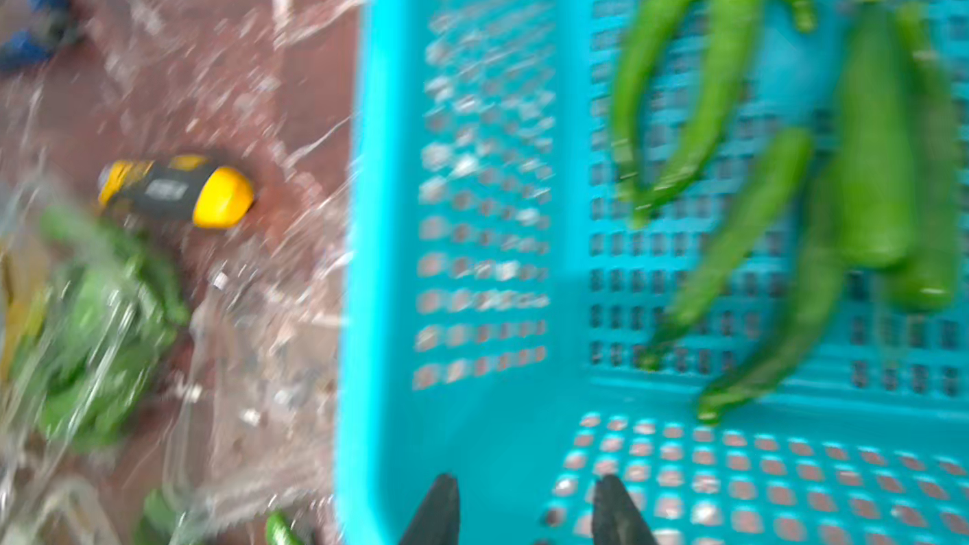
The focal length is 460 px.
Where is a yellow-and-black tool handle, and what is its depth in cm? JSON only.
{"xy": [193, 188], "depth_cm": 27.9}
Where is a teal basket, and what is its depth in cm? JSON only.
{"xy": [948, 497], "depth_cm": 13.4}
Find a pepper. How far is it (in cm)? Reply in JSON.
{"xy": [774, 180], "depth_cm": 16.7}
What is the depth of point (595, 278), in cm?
21.1
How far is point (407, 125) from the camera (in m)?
0.137
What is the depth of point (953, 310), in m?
0.165
